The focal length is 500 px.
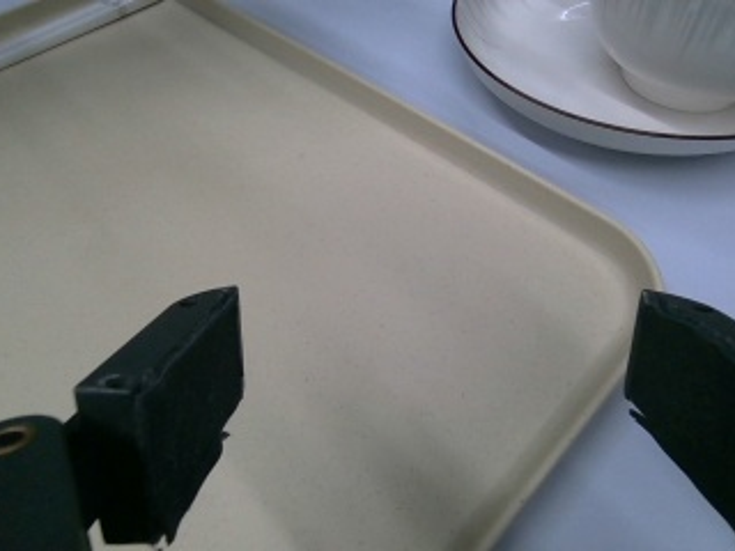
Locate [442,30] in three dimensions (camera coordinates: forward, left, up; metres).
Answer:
(0.285, -0.043, 0.141)

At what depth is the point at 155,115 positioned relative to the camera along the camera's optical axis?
0.254 metres

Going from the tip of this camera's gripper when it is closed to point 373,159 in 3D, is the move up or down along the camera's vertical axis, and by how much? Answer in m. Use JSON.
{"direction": "up", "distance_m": 0.061}

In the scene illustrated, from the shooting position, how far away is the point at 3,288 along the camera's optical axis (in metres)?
0.200

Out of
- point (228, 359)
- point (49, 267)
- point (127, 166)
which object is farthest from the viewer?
point (127, 166)

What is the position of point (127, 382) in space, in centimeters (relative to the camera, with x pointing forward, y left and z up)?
(6.5, 3.1, -1.4)

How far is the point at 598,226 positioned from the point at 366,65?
156 millimetres

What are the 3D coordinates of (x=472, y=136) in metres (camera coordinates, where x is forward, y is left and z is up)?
(0.233, -0.049, 0.065)

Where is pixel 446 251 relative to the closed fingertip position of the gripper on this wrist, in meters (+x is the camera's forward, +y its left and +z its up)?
(0.081, -0.018, 0.018)

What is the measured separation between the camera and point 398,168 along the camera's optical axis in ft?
0.722

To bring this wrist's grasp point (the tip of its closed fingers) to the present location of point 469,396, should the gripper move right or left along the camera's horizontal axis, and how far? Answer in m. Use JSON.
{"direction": "right", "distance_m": 0.020}

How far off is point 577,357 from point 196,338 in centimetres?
13.2

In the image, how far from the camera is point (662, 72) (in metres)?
0.196

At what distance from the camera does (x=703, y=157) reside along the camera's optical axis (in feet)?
0.708

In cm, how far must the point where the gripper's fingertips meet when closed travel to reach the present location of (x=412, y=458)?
6.0

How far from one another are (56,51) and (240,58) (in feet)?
0.371

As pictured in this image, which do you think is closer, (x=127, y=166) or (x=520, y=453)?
(x=520, y=453)

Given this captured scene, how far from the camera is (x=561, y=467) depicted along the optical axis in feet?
0.484

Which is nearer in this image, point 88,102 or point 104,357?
point 104,357

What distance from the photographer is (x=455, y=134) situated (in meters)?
0.214

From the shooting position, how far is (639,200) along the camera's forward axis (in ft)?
0.669

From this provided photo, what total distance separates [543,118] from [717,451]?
16.1cm

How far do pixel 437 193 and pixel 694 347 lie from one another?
0.142 meters

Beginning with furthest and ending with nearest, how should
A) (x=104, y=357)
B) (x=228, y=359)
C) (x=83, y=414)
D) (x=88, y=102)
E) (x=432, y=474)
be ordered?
(x=88, y=102) → (x=104, y=357) → (x=432, y=474) → (x=228, y=359) → (x=83, y=414)

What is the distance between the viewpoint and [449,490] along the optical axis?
14.4 cm

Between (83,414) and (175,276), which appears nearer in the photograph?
(83,414)

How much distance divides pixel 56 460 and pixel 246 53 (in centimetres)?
26.7
